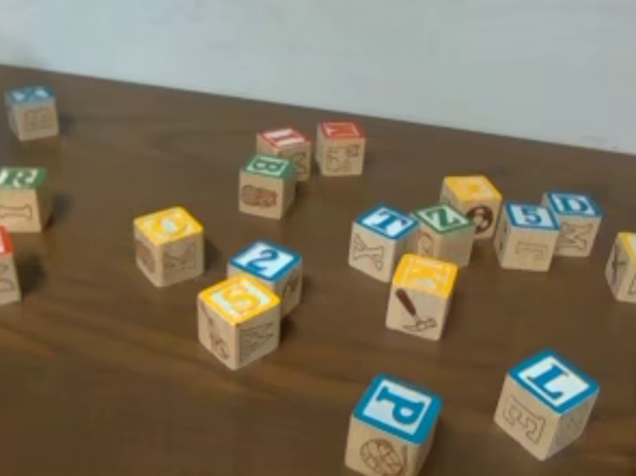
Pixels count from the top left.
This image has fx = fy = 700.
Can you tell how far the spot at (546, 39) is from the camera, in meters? 0.562
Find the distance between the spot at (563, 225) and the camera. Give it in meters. 0.437
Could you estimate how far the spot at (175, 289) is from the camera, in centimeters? 39.2
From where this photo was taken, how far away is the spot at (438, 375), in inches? 13.8
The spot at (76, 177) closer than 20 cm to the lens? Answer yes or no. no
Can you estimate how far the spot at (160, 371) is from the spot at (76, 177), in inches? 8.2
